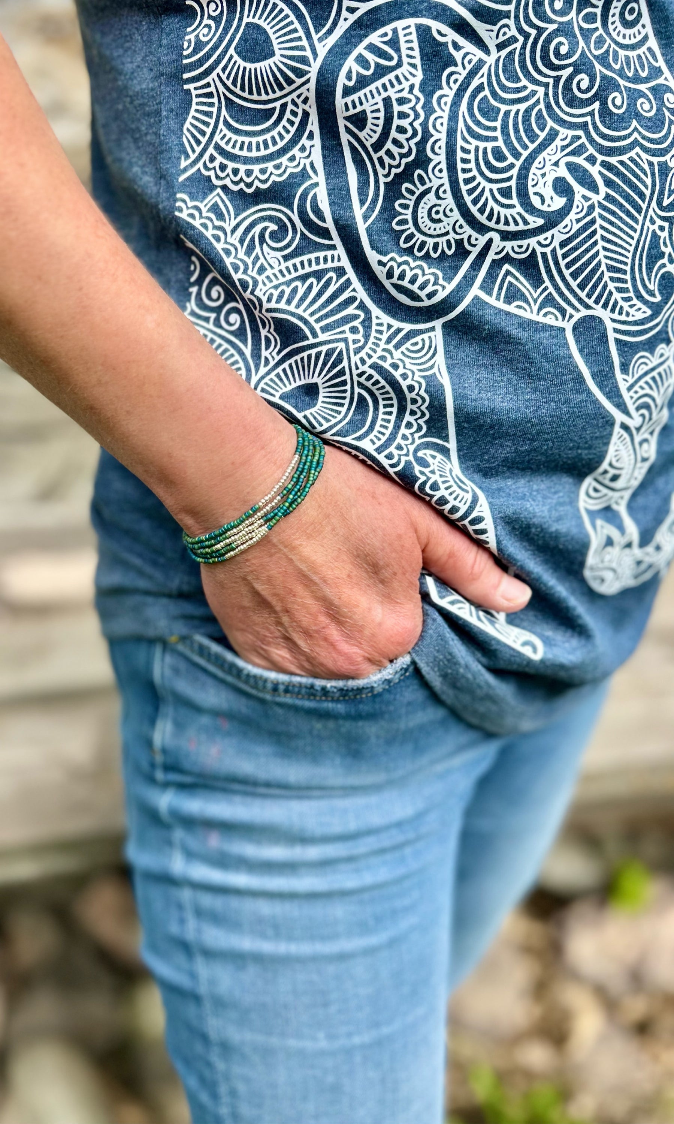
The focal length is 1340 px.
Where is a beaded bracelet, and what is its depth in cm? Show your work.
Position in the image: (264, 506)
Endpoints: (201, 562), (324, 450)
Size in pixels = √((324 - 201)² + (562 - 450)²) = 166 px
Real size ≈ 6.0 cm
Distance = focal length × real size / size in pixels = 1340 × 6.0 / 166 = 48.4 cm
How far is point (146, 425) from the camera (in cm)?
46.2
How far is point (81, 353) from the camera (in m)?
0.45
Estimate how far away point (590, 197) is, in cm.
47.8
